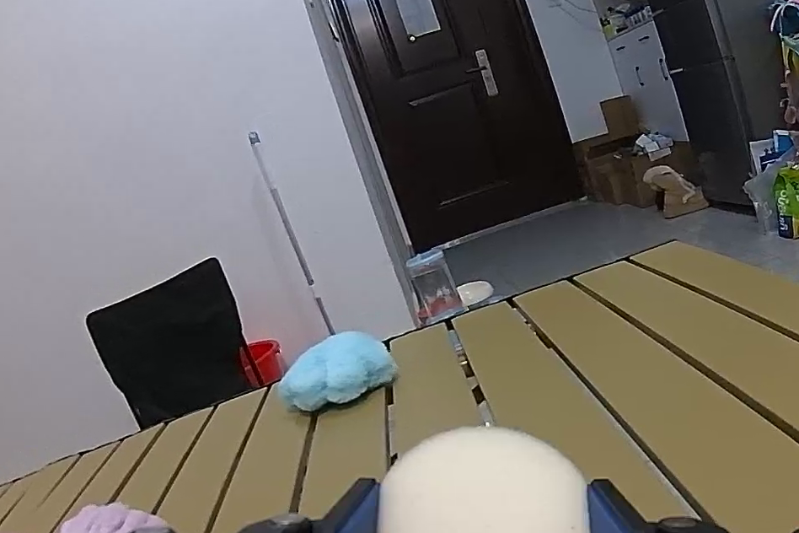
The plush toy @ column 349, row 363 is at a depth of 17.4 inches.
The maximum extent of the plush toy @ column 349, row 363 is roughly 3.4 inches.
